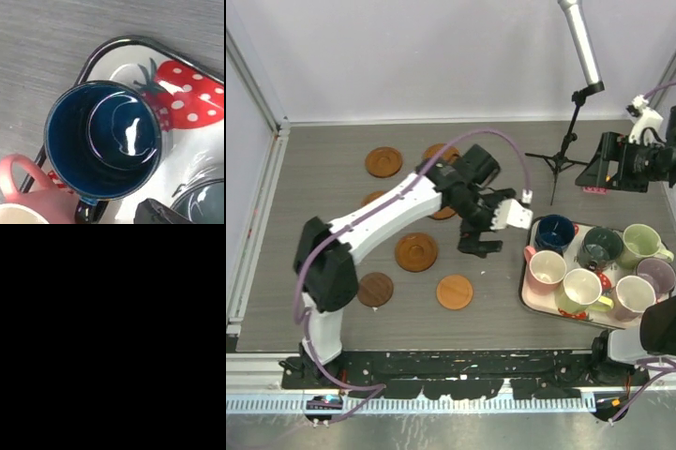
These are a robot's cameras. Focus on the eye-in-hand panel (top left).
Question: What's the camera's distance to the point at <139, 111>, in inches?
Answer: around 15.3 in

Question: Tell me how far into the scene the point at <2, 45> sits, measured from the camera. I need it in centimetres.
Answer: around 42.7 cm

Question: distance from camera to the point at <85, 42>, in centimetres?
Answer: around 40.5 cm

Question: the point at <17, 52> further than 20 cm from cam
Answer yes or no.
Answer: yes

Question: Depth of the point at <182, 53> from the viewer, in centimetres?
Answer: around 38.5 cm

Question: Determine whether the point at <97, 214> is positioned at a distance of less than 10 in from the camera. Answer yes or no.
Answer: no

